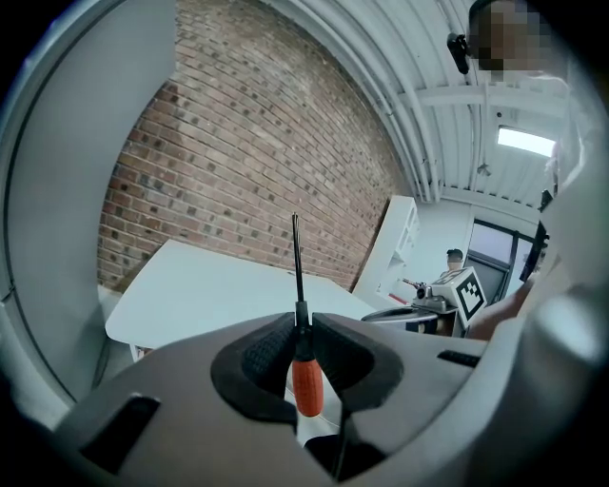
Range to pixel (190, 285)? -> Looks like 0.37 meters.
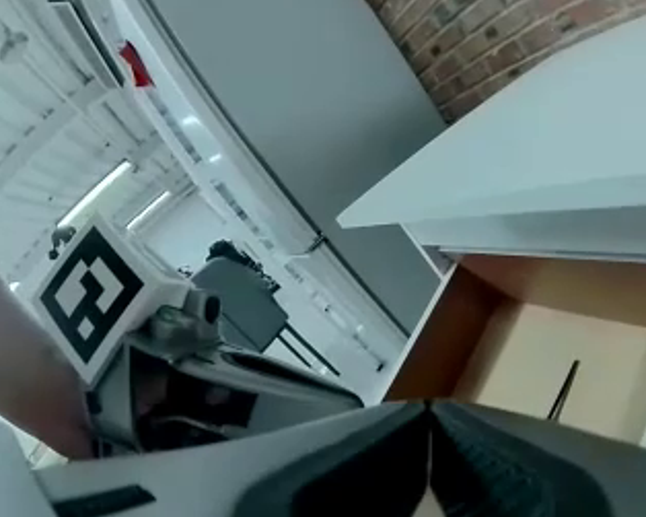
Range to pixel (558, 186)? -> Looks like 0.09 meters.
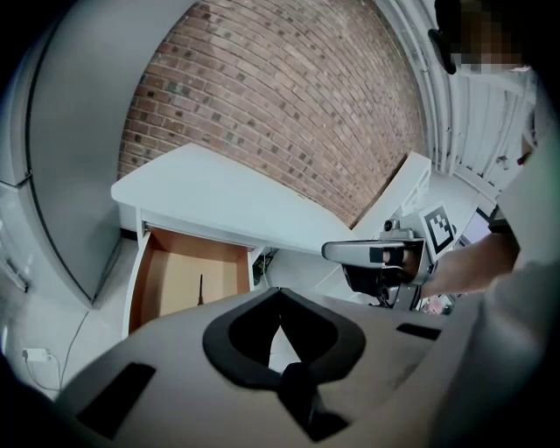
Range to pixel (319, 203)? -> Looks like 1.16 meters.
